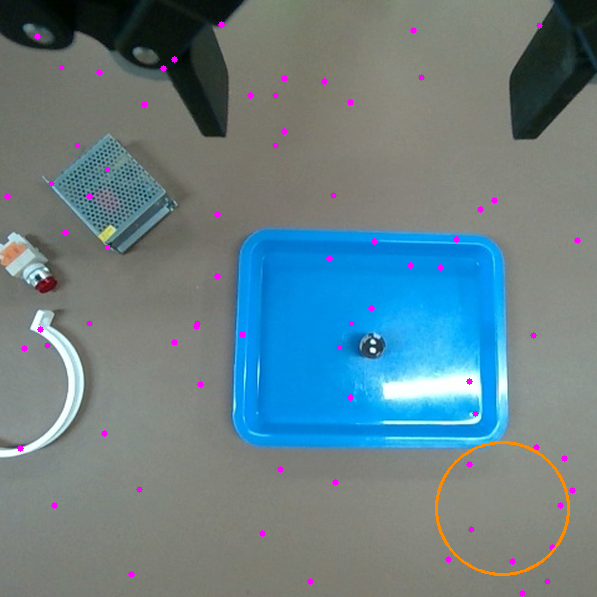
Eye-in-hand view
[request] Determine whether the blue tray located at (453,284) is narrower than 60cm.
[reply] yes
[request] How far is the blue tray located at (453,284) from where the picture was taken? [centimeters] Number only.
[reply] 63.4
